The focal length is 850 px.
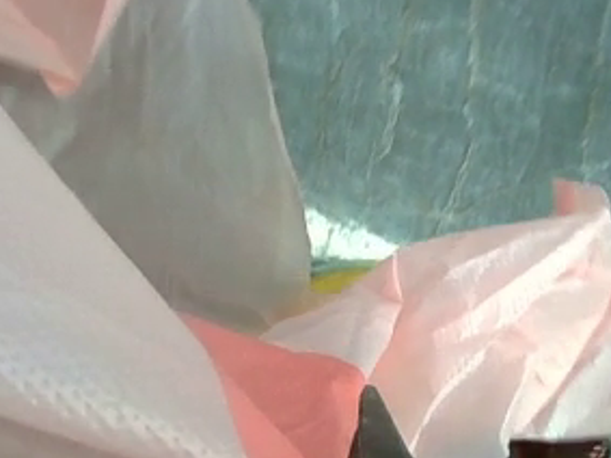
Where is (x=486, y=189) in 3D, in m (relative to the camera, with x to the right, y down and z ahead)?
(0.085, -0.018, 0.396)

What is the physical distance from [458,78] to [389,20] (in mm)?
42

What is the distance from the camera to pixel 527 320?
0.16m

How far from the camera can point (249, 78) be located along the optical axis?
36.1 cm

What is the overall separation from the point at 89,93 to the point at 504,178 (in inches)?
7.47

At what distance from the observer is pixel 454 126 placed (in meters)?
0.39

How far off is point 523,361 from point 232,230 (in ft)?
0.70

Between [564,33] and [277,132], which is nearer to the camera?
[277,132]

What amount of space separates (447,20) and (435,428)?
28.4 centimetres

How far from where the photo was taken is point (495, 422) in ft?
0.49

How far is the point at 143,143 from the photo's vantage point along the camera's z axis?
1.134ft

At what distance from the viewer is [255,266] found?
1.173ft

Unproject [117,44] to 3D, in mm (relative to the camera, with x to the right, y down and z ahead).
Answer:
(-73, -72, 343)

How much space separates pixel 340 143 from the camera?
373mm

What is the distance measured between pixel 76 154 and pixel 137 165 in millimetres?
23

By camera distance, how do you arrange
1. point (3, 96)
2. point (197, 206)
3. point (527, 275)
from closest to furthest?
point (527, 275) → point (3, 96) → point (197, 206)

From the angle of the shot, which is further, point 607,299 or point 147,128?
point 147,128

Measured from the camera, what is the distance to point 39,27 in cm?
33.0

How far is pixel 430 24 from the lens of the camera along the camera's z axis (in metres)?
0.39

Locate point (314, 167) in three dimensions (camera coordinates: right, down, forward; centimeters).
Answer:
(0.4, -2.6, 36.9)

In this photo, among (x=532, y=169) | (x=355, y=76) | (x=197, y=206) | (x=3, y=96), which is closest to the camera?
(x=3, y=96)

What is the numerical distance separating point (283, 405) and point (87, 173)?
0.24 metres

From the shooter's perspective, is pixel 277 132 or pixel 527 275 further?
pixel 277 132
